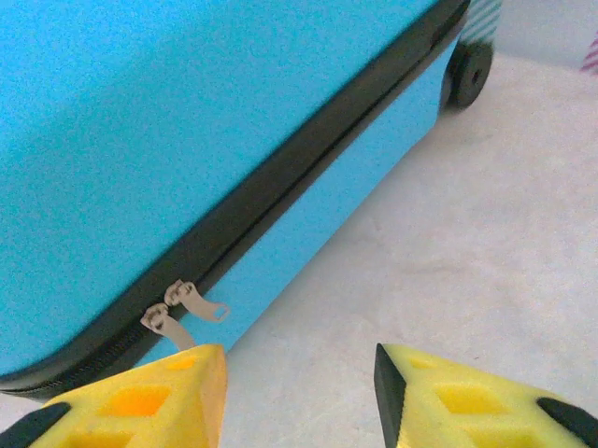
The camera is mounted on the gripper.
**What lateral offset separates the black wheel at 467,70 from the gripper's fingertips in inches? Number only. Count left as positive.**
-5.4

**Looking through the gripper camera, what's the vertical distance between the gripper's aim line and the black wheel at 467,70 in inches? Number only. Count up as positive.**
2.2

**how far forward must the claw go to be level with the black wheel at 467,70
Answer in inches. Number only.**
10.0

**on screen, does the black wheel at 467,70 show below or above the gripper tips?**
above

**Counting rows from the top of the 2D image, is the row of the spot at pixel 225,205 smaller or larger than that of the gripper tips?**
smaller

